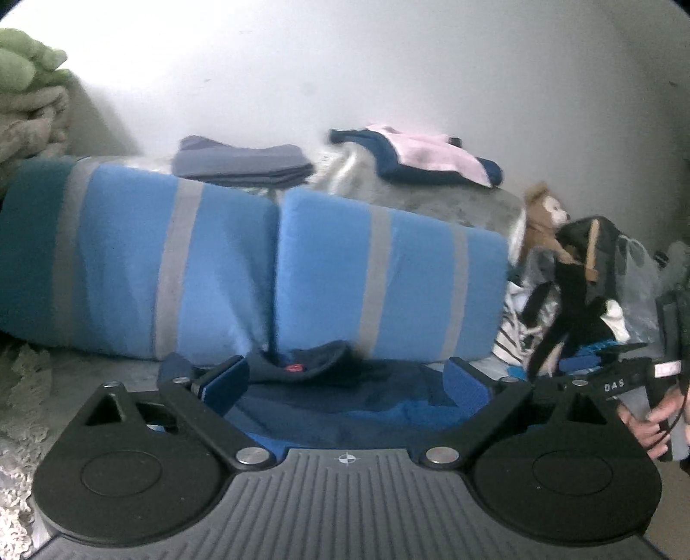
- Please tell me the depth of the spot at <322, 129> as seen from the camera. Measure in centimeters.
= 78.2
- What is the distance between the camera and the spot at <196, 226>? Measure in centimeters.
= 47.5
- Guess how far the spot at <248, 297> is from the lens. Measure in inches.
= 20.6
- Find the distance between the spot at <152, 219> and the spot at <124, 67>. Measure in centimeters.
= 54.9
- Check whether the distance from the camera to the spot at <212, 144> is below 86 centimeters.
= Yep
